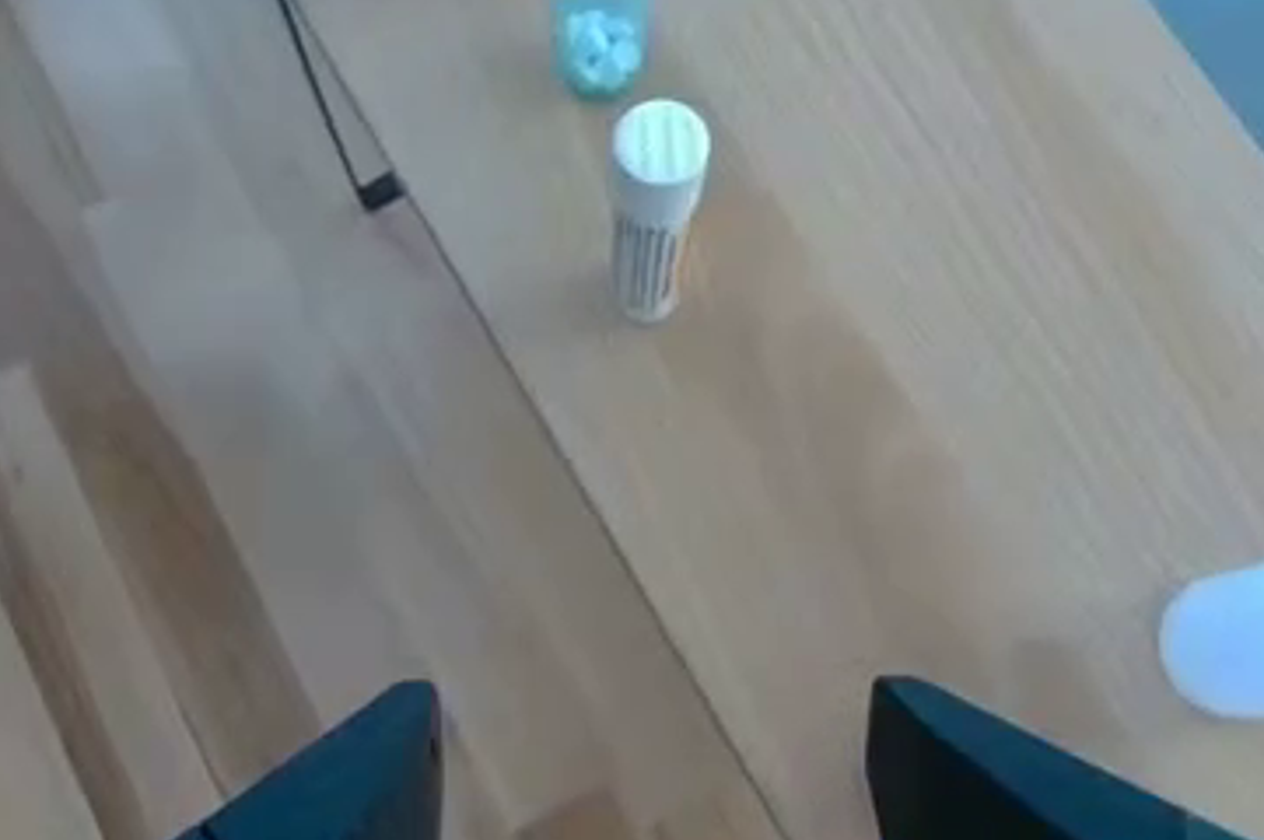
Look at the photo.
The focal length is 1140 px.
**How long is the white cap at (663, 145) from one end to the other? Answer in m. Digits only.**
0.02

